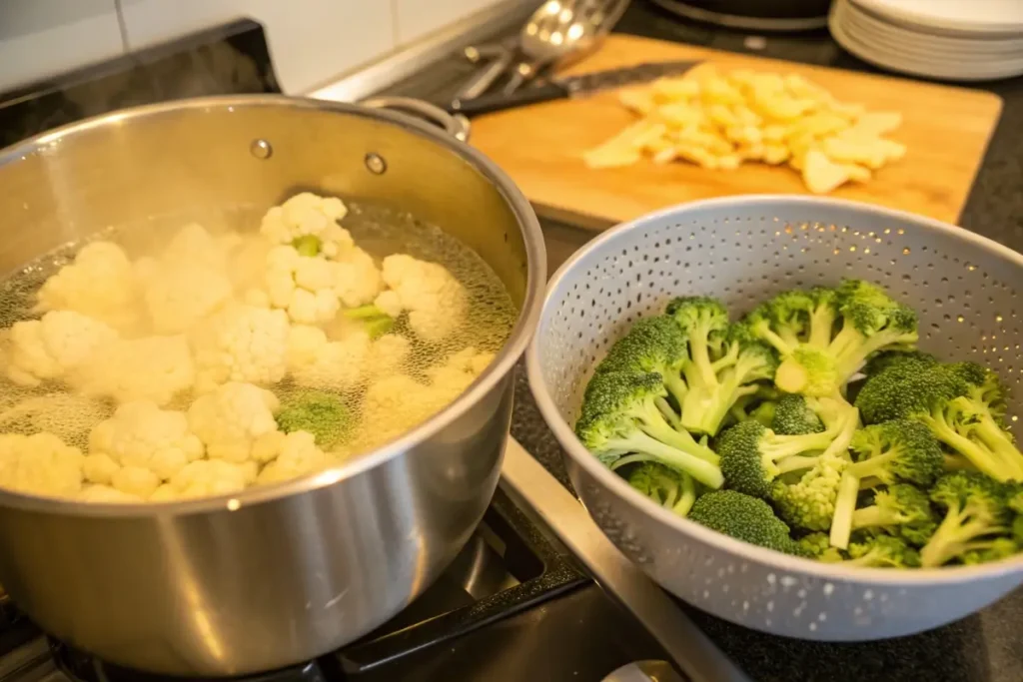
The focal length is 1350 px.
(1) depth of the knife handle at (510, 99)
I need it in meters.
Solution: About 1.154 meters from the camera.
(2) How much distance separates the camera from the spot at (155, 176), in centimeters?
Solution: Approximately 87.2 centimeters.
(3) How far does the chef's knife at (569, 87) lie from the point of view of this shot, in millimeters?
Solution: Its depth is about 1187 millimeters.
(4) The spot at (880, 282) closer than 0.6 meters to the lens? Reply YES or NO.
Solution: NO
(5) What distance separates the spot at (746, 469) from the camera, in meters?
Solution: The depth is 0.746 meters.
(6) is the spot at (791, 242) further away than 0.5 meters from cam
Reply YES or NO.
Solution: YES
